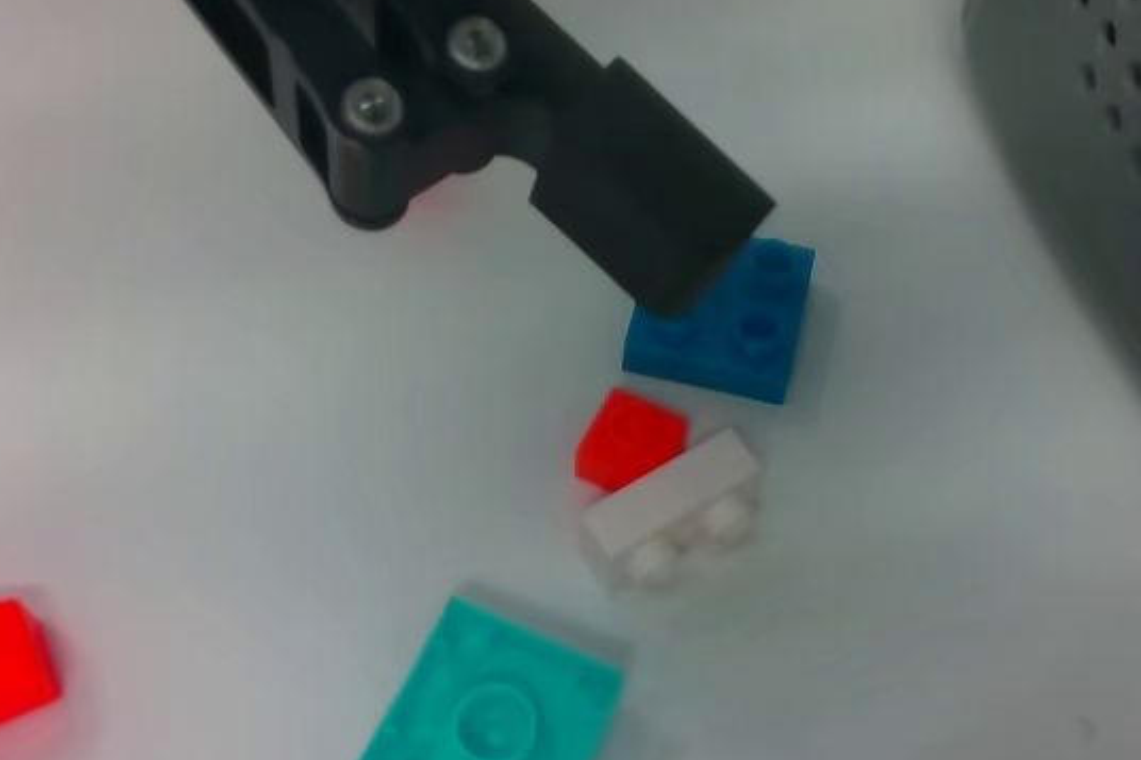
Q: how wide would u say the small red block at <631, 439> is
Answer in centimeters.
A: 1.5
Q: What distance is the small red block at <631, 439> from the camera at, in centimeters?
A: 22.7
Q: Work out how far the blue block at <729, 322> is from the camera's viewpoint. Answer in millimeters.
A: 240
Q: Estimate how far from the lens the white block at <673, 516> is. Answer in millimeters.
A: 216
